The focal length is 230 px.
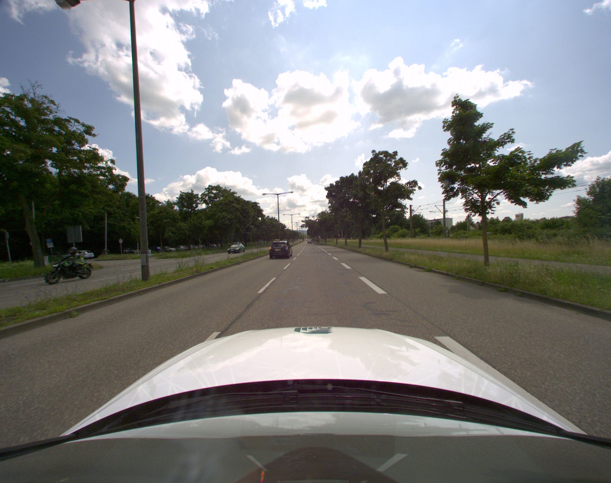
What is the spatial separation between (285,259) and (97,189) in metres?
14.4

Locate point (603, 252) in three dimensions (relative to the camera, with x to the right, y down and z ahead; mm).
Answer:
(13918, 601, 10848)

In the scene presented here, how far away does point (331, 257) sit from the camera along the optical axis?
19.9m

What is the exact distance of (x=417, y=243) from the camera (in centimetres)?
3172

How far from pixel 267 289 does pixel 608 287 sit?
27.5 ft

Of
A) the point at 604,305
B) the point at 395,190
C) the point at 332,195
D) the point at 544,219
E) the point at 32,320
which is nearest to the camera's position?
the point at 32,320

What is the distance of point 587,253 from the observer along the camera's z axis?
11406mm

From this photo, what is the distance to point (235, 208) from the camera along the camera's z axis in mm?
45498

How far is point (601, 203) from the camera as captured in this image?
703 inches

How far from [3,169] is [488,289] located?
23802mm

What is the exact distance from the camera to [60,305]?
4.95m

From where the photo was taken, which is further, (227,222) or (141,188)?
(227,222)

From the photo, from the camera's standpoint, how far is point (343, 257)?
2014cm

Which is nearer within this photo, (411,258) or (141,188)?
(141,188)

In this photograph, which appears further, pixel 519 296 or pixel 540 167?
pixel 540 167

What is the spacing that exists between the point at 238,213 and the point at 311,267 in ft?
117

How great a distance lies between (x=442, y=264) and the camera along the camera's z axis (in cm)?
1110

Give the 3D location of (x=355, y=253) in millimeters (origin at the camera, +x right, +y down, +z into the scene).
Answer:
(5234, 1491, 26106)

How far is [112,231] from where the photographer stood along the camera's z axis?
153 ft

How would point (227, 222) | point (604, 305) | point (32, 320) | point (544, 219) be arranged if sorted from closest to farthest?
point (32, 320) < point (604, 305) < point (227, 222) < point (544, 219)

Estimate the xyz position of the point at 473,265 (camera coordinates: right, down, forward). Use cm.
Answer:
(680, 106, 949)

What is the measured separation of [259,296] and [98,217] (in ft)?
165

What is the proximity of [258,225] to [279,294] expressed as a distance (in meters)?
64.0
